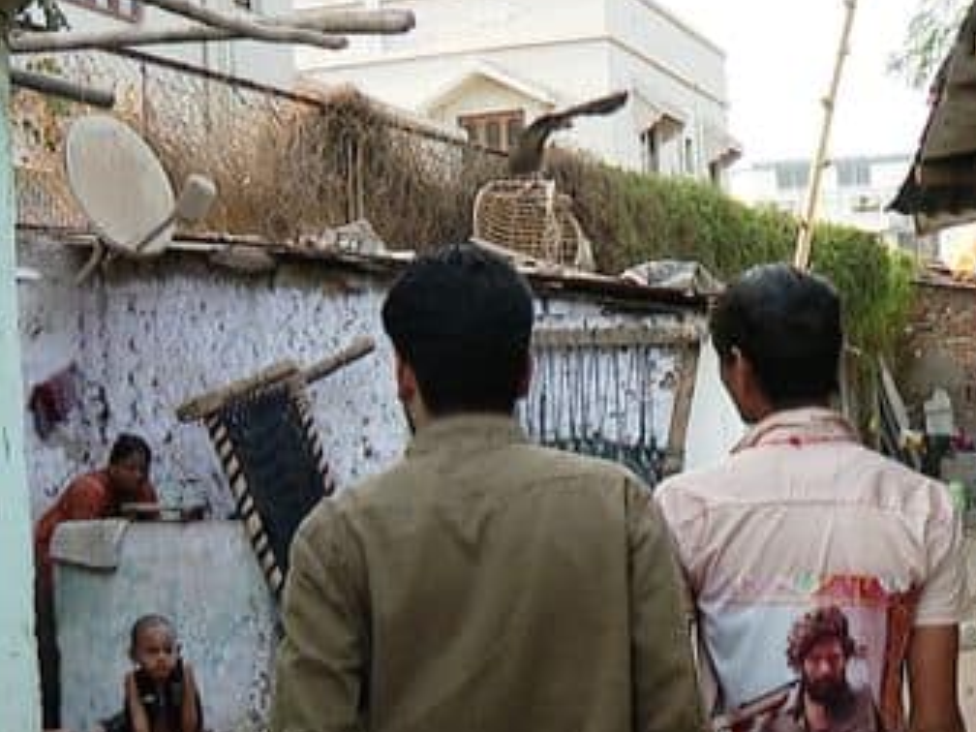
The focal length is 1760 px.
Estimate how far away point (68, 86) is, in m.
5.504
